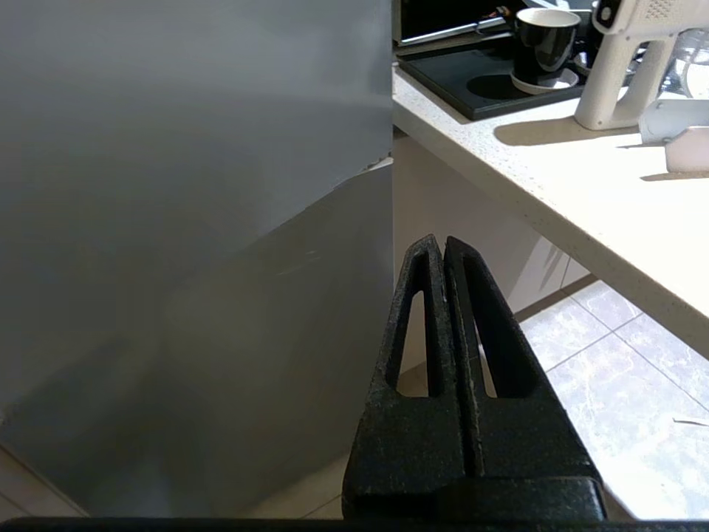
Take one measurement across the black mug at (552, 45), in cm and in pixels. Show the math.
Real span ≈ 8.3 cm
Opposite edges: (516, 45), (573, 46)
Span in pixels = √((573 − 516)² + (46 − 45)²) = 57 px
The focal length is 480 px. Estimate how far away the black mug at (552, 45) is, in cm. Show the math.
Distance from the camera = focal length × real span / span in pixels = 480 × 8.3 / 57 = 69.9 cm
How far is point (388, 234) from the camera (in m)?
0.81
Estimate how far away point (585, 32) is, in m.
0.75
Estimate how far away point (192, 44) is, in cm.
47.9
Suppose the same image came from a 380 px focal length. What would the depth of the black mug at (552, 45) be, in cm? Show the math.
Distance from the camera = focal length × real span / span in pixels = 380 × 8.3 / 57 = 55.3 cm
